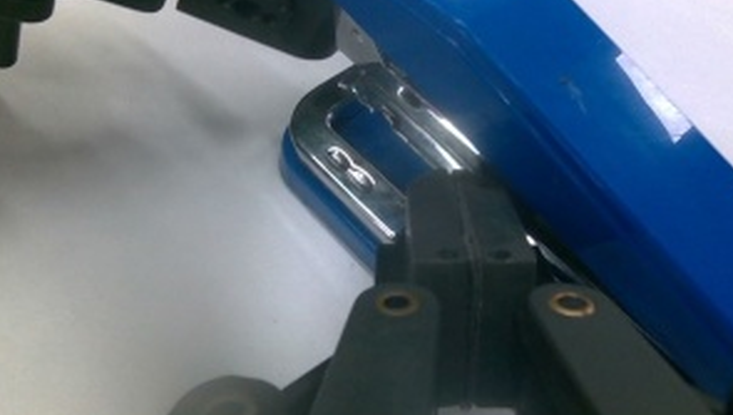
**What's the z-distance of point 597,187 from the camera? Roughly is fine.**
Its depth is about 8 centimeters.

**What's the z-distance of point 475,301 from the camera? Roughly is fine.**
Its depth is about 7 centimeters.

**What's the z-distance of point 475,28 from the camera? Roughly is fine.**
Its depth is about 8 centimeters.

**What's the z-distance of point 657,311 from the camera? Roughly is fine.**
Its depth is about 8 centimeters.

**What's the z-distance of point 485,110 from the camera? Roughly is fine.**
Its depth is about 9 centimeters.

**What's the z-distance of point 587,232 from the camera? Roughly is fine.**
Its depth is about 8 centimeters.

